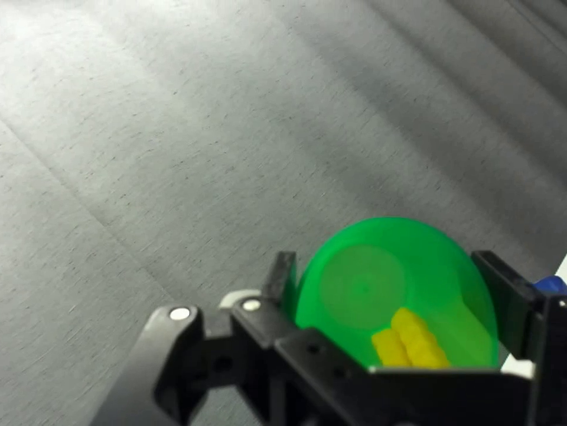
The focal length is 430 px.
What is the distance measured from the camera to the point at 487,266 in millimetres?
143

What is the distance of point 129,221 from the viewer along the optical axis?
3.483ft

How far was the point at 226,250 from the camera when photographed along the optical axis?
108.2cm

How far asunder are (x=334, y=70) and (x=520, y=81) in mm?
657

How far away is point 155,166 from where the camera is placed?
111.9 centimetres

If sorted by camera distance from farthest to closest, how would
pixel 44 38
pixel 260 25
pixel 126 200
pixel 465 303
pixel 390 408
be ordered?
pixel 260 25 → pixel 44 38 → pixel 126 200 → pixel 465 303 → pixel 390 408

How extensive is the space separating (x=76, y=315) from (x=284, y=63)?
880mm

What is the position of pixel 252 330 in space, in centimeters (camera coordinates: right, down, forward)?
(-0.8, 2.9, 10.7)

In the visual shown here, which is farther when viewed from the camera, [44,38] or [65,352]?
[44,38]

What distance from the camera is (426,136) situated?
1310 mm

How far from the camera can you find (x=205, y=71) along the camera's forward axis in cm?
124.1

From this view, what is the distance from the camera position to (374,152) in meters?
1.258

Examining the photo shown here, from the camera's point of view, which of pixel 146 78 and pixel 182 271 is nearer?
pixel 182 271

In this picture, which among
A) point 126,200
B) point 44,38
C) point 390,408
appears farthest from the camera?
point 44,38

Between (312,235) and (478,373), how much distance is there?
1.045 meters

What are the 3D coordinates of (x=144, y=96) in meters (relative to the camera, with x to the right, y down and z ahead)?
(-0.371, -0.312, 1.178)

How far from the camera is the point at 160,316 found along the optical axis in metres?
0.114

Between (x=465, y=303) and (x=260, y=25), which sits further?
(x=260, y=25)

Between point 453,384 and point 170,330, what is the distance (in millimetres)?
66

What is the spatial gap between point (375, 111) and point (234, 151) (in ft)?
1.483

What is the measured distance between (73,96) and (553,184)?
1421mm

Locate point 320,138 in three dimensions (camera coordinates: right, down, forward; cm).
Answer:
(10.6, -21.2, 123.9)

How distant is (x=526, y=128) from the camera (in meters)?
1.392
